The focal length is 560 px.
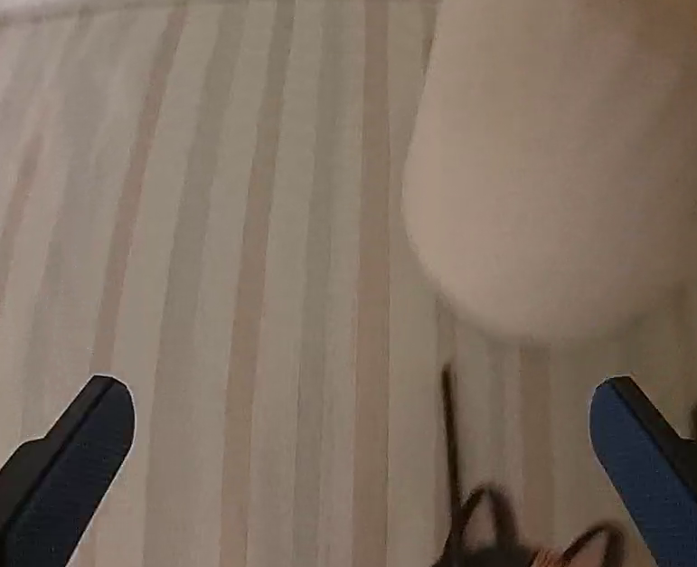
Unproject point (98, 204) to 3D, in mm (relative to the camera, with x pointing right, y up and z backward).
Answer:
(-139, 41, -284)

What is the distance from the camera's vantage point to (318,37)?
320mm

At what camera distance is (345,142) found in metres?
0.29

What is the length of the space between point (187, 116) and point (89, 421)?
0.820 feet

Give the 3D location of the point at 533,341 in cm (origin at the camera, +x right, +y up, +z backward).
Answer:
(8.8, -2.9, -25.4)

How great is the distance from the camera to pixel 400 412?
247 millimetres

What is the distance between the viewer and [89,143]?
0.30 meters

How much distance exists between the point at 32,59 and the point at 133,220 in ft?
0.55

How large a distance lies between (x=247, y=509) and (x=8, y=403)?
138 millimetres

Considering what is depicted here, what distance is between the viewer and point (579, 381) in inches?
9.83

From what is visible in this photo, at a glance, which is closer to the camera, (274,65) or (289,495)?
(289,495)

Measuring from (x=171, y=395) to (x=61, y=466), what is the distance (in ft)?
0.59

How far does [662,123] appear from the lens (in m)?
0.11

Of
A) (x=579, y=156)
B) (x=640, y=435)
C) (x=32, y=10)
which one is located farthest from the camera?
(x=32, y=10)

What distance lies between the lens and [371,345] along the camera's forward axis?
0.845ft

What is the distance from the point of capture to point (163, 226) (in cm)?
27.9

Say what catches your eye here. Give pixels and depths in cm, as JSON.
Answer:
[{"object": "dark chopstick", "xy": [456, 554], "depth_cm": 22.5}, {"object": "striped cat-print mat", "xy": [174, 184], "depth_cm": 28.7}, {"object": "cream utensil cup", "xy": [608, 111], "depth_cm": 11.2}]

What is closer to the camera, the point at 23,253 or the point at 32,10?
the point at 23,253
